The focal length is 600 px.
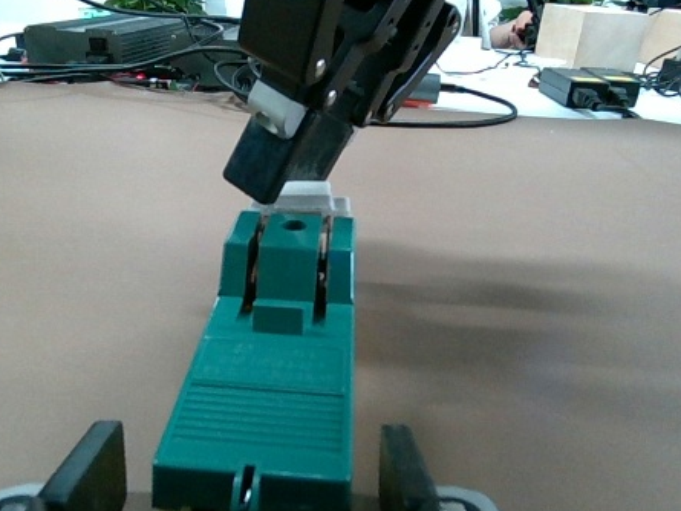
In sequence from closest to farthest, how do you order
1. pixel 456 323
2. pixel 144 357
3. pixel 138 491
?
pixel 138 491 → pixel 144 357 → pixel 456 323

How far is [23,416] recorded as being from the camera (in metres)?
0.173

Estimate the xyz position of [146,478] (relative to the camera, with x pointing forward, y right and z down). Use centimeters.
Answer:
(15.7, -5.3, 6.0)

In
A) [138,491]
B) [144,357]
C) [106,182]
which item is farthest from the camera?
[106,182]

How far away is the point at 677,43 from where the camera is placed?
3.070 feet

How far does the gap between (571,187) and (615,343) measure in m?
0.196

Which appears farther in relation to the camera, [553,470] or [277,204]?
[277,204]

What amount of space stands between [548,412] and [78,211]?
0.837 feet

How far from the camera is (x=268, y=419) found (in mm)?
140

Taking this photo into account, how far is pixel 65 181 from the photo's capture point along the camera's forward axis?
1.176ft

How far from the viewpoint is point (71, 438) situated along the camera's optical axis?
16.8 centimetres

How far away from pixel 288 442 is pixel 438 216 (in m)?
0.230

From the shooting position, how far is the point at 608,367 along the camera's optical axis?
0.219m

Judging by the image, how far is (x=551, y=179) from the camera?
0.419m

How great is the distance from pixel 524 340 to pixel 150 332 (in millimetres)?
142

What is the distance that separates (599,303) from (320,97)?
0.514 ft

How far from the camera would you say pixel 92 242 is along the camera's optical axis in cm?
28.3

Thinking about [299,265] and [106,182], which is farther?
[106,182]

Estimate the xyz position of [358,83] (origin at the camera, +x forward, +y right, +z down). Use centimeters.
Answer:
(22.7, 0.7, -6.6)

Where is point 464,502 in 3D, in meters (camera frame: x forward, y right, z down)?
(0.116, 0.024, 0.048)

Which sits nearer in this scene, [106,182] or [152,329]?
[152,329]

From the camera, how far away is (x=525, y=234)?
32.8 cm

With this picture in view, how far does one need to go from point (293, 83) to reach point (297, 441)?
105mm
